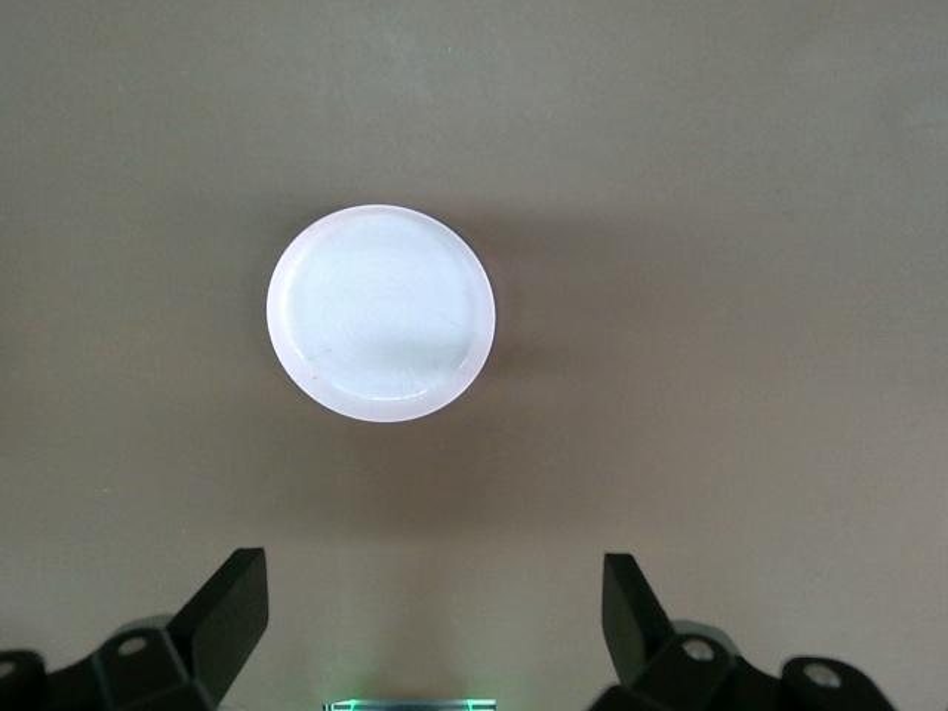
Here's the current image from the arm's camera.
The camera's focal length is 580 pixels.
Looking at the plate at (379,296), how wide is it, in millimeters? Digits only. 183
